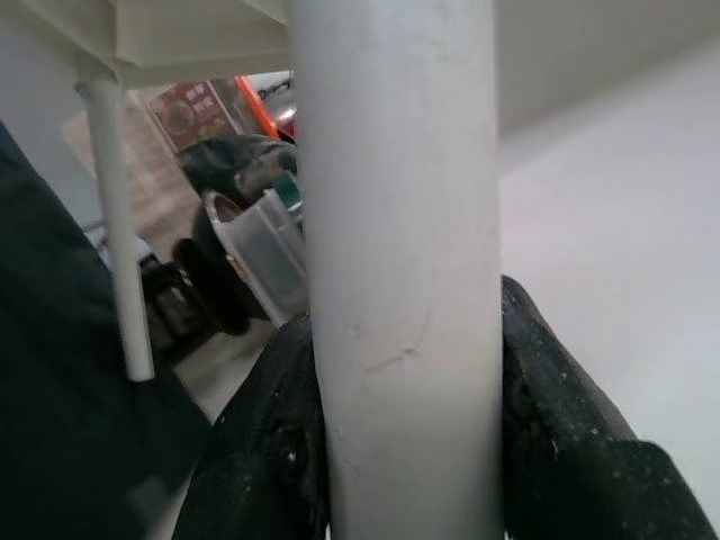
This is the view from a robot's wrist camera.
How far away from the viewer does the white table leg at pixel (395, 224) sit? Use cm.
The white table leg at pixel (395, 224) sits about 5.8 cm away.

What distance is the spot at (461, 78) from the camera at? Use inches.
Depth: 2.3 in.

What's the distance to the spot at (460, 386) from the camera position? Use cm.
The depth is 6.1 cm.

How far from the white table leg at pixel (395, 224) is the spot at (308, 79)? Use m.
Just about 0.024 m.

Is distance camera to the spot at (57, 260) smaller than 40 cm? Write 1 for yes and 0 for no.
0

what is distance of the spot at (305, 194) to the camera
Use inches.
I'd say 2.6 in.

